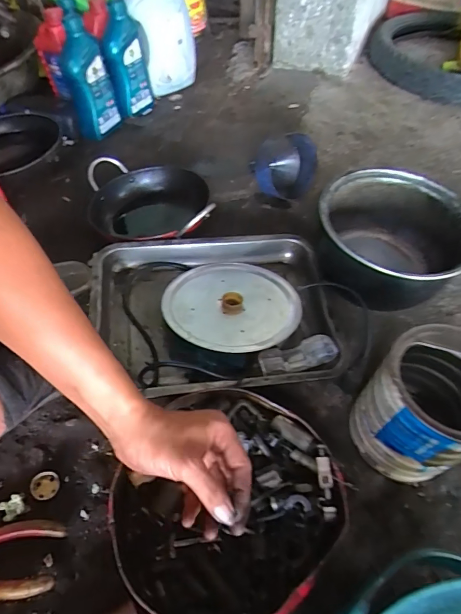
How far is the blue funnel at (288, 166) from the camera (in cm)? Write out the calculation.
Opposite edges: (287, 133), (287, 201)
Physical size ≈ 13.3 cm
Apparent size = 201 - 133 = 68 px
Focal length ≈ 380 px
Distance = focal length · physical size / apparent size = 380 · 13.3 / 68 = 74.3 cm
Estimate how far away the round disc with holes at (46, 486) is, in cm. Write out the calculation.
Opposite edges: (29, 486), (60, 486)
Physical size ≈ 3.8 cm
Apparent size = 60 - 29 = 31 px
Distance = focal length · physical size / apparent size = 380 · 3.8 / 31 = 46.6 cm
